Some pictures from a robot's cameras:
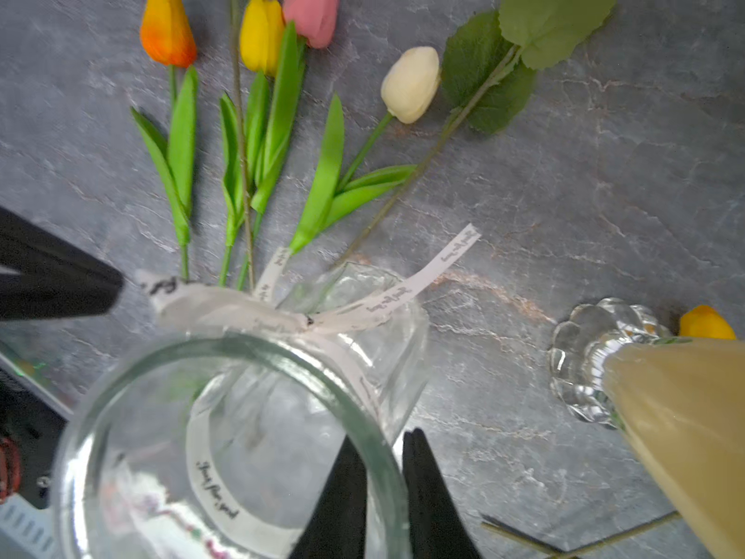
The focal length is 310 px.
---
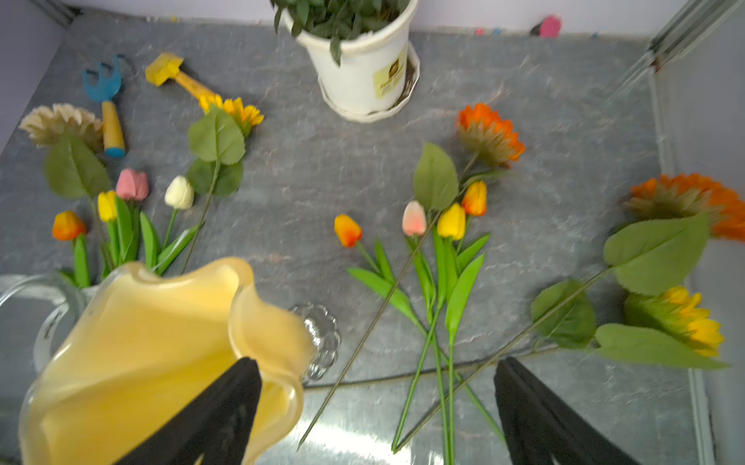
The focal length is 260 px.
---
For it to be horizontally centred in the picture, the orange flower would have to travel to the left.
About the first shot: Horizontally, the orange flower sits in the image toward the left.
